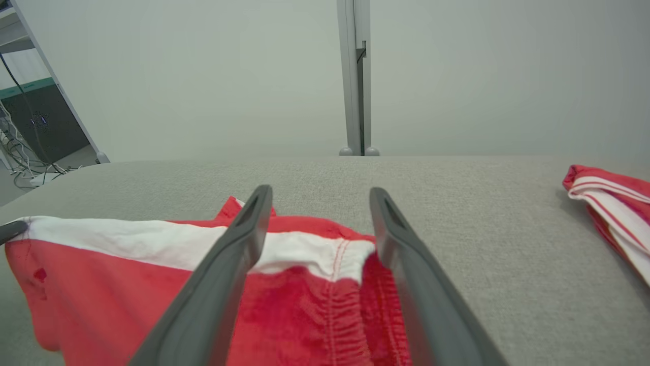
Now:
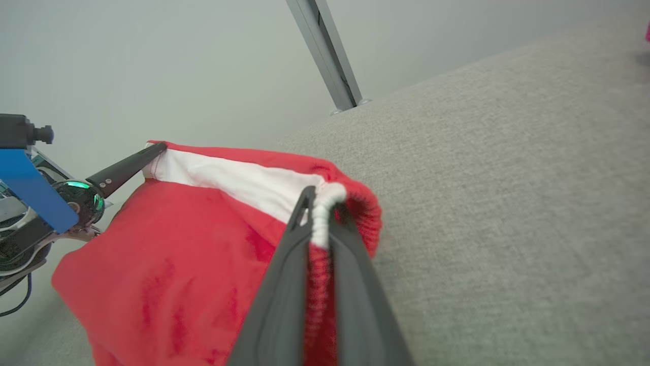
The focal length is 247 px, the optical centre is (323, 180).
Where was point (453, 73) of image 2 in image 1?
[449, 160]
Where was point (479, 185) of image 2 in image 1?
[448, 234]
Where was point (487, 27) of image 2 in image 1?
[480, 129]
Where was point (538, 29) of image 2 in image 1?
[516, 143]
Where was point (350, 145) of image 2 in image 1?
[370, 184]
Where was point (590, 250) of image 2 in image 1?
[494, 278]
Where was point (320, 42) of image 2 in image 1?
[354, 93]
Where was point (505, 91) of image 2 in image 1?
[477, 185]
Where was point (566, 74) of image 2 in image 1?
[515, 187]
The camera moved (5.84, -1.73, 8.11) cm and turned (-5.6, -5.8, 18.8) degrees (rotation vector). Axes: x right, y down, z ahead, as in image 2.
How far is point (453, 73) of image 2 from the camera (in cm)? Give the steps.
In image 1: (449, 160)
Lens distortion: small
Without the rotation = (449, 160) rotated by (5.6, 5.8, -18.8) degrees = (466, 87)
Shift in y = 87 − 73 = 14 px
Pixels from centre = 87 − 180 = -93 px
Depth = (focal length × move down − pixels from centre × move ahead) / shift = (247 × (-1.73) − (-93) × 8.11) / 14 = (-427.31 − (-754.23)) / 14 = 326.92 / 14 = 23.4 cm
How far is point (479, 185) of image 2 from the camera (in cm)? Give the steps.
In image 1: (448, 234)
Lens distortion: small
Without the rotation = (448, 234) rotated by (5.6, 5.8, -18.8) degrees = (487, 163)
Shift in y = 163 − 185 = -22 px
Pixels from centre = 163 − 180 = -17 px
Depth = (focal length × move down − pixels from centre × move ahead) / shift = (247 × (-1.73) − (-17) × 8.11) / (-22) = (-427.31 − (-137.87)) / (-22) = -289.44 / (-22) = 13.2 cm
